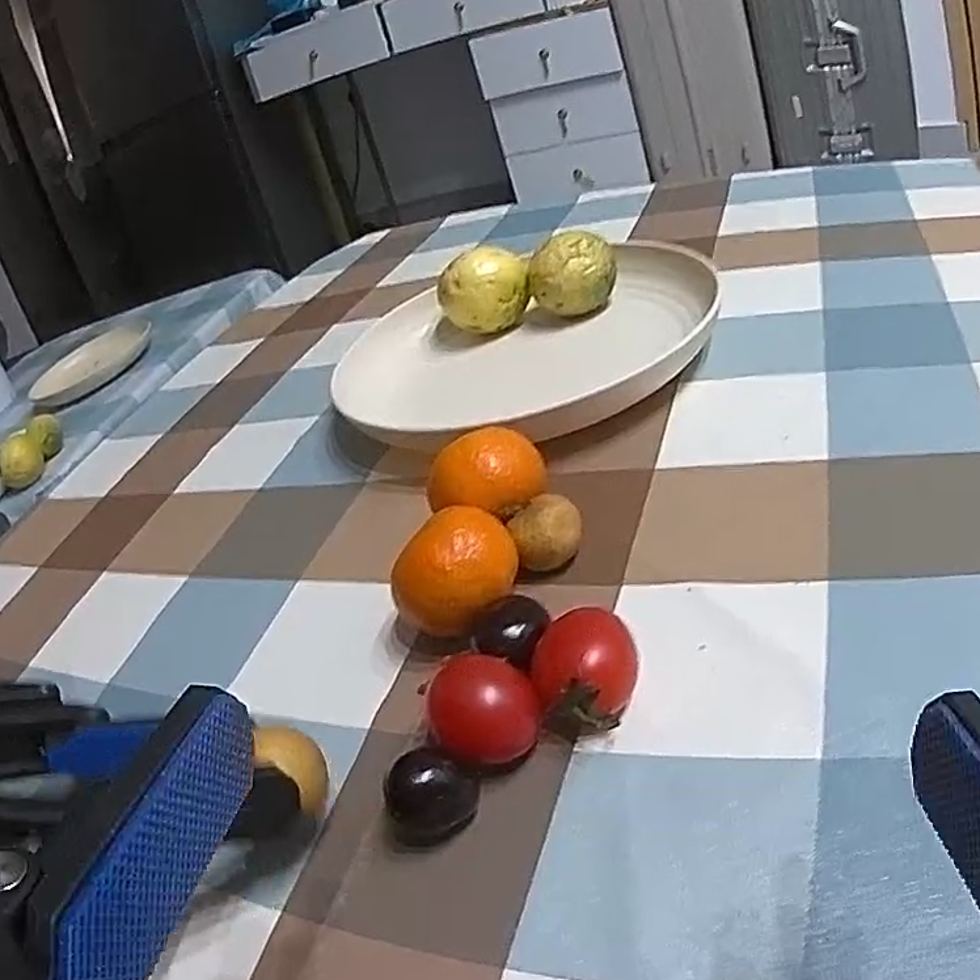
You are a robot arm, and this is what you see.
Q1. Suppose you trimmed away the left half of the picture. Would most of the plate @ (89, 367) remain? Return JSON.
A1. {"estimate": "no"}

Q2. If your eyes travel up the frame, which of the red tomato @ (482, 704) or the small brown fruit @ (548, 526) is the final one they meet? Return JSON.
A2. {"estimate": "the small brown fruit"}

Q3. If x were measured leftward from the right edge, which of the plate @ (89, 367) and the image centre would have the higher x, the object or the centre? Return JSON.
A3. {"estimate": "the object"}

